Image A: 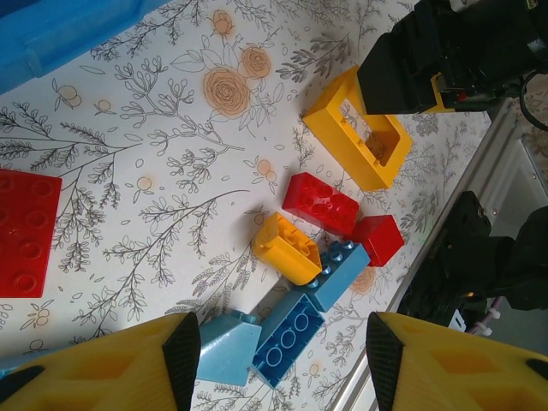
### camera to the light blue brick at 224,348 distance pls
The light blue brick at 224,348 sits about 20.6cm away.

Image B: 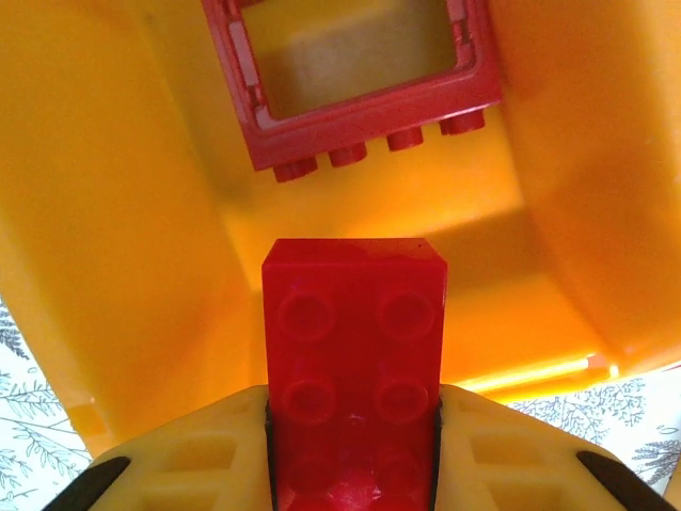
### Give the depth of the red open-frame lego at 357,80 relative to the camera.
Maybe 12.8cm.

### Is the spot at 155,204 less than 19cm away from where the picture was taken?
yes

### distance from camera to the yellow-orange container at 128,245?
9.6cm, roughly.

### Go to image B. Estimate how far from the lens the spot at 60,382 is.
It's 7.7cm away.

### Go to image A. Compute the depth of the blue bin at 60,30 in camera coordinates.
It's about 15.6cm away.

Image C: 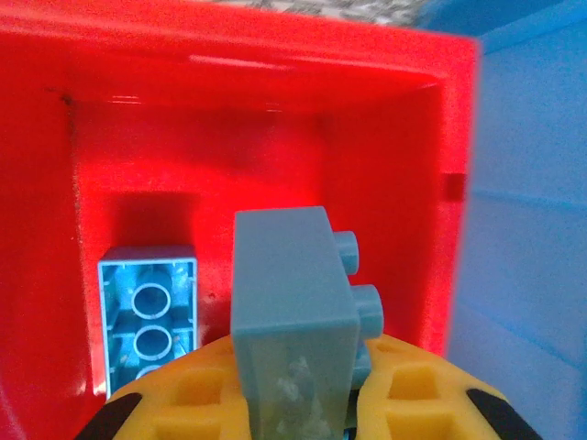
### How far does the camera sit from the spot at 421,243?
9.3cm from the camera.

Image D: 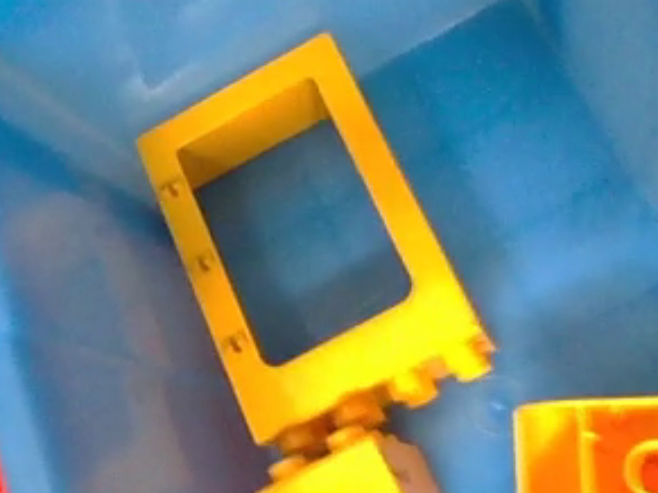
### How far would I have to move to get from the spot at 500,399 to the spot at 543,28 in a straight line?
Best guess: 10.8cm.

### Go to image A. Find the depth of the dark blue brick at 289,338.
Close to 24.6cm.

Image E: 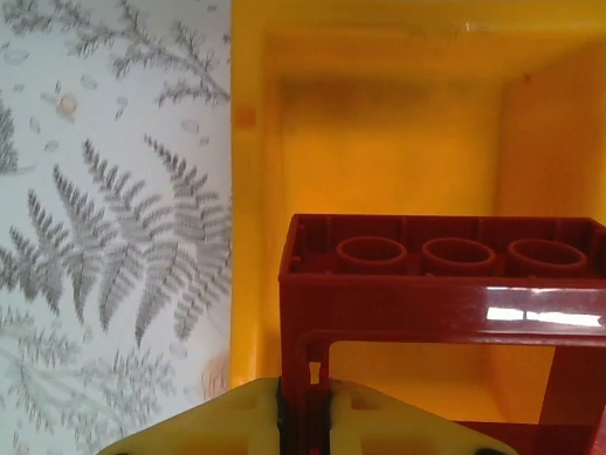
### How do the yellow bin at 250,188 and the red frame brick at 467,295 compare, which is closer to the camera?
Closer: the red frame brick

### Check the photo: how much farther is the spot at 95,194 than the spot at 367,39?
The gap is 7.9cm.

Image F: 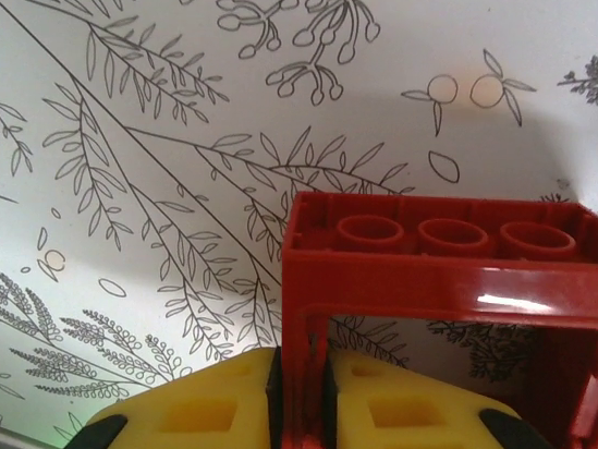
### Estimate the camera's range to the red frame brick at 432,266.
Roughly 6.8cm.

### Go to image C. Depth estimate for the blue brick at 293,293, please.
The blue brick at 293,293 sits about 5.9cm away.

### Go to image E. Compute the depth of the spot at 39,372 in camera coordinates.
Depth: 22.8cm.

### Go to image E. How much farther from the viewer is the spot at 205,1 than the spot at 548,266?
The spot at 205,1 is 13.1cm farther back.

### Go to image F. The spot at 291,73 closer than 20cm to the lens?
yes

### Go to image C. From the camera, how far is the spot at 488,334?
The camera is 10.6cm from the spot at 488,334.

